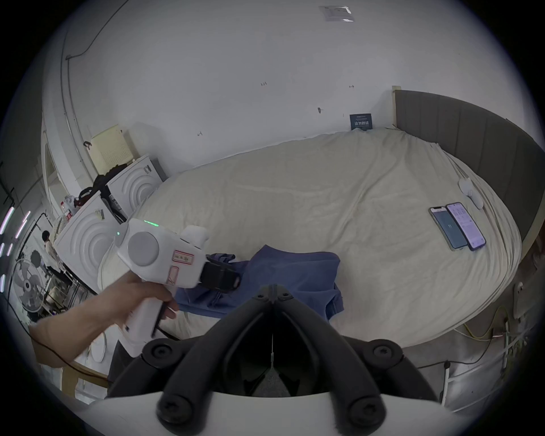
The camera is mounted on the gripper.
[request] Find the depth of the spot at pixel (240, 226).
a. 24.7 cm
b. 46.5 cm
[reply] b. 46.5 cm
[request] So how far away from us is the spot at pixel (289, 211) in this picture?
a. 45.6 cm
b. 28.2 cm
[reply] a. 45.6 cm
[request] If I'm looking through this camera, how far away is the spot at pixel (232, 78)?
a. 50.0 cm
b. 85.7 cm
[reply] b. 85.7 cm
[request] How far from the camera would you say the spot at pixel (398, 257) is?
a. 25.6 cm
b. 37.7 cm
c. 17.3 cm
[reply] a. 25.6 cm
